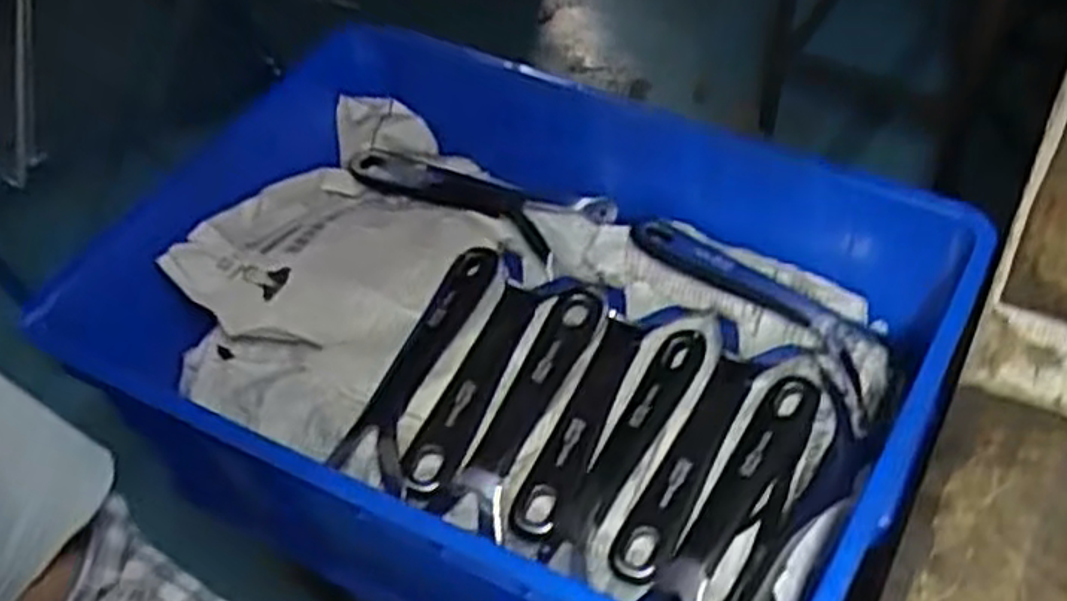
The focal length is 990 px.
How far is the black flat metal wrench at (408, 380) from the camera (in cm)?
68.1
